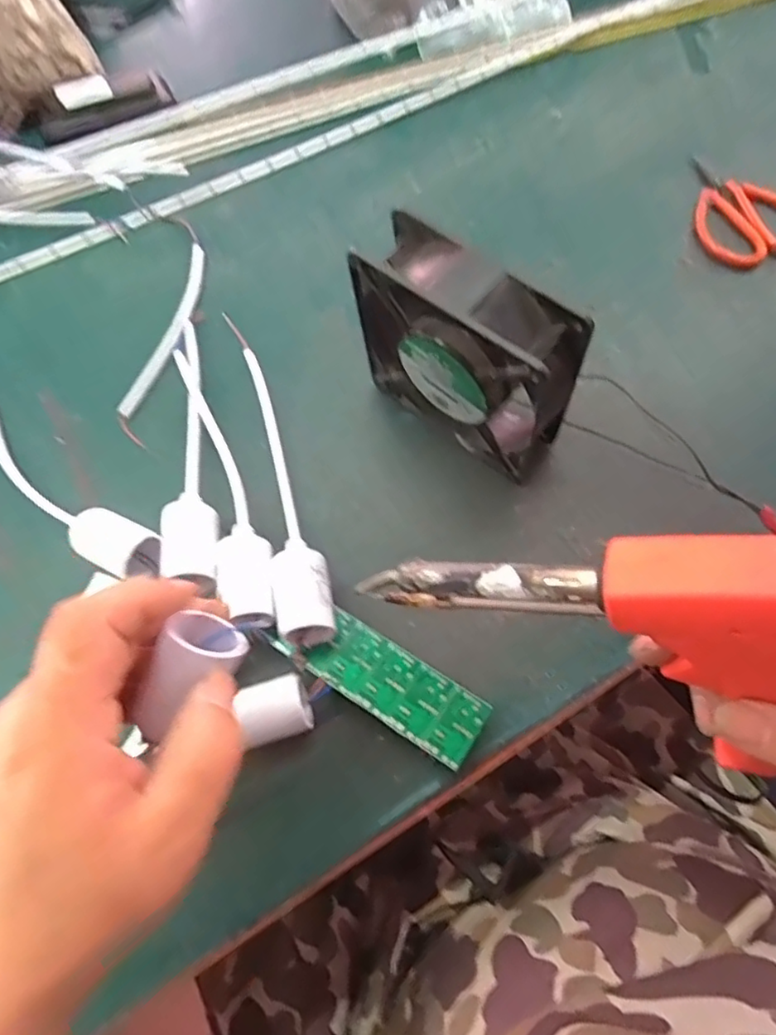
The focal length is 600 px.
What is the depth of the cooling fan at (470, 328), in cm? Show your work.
Endpoints: (347, 257), (573, 393)
Real size ~ 14.9 cm
Apparent size = sqrt((573 - 347)**2 + (393 - 257)**2) = 264 px
Distance = focal length * real size / apparent size = 600 * 14.9 / 264 = 33.9 cm
